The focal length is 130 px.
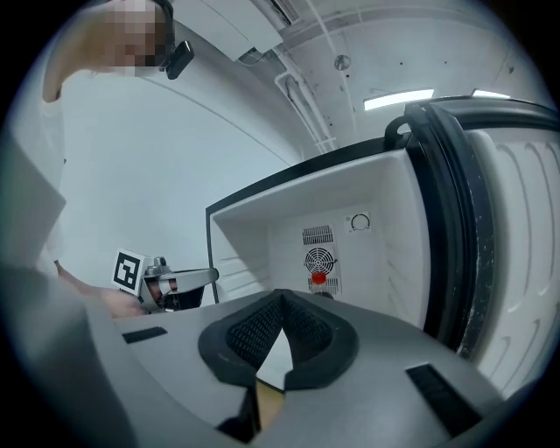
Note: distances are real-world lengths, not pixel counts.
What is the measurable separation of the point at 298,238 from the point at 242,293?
0.751 ft

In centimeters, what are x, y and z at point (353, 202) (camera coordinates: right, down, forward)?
(17.3, -5.2, 28.9)

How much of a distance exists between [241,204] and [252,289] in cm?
26.2

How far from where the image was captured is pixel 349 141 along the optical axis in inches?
117.86

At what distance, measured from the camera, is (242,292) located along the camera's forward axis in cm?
33.5

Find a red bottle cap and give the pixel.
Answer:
(319,279)

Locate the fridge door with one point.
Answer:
(516, 228)

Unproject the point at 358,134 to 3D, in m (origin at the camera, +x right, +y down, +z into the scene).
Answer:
(1.965, -2.294, 2.699)

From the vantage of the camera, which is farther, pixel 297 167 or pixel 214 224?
pixel 214 224

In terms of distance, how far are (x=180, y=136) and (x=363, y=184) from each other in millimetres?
959

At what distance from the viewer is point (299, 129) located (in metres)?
2.411

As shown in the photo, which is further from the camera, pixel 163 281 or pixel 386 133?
pixel 163 281

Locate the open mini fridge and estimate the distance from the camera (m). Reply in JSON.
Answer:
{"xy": [255, 230], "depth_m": 0.412}

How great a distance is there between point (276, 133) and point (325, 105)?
4.942 ft

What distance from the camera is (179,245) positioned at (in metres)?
0.569

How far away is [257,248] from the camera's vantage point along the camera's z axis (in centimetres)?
41.1

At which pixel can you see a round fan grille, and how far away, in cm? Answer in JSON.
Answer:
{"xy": [319, 260], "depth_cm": 35.8}

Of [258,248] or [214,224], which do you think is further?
[258,248]

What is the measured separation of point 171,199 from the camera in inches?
21.87

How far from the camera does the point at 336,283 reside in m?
0.337

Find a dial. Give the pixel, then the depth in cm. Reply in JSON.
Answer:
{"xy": [359, 223], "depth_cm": 31.1}

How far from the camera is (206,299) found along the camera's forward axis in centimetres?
61.4
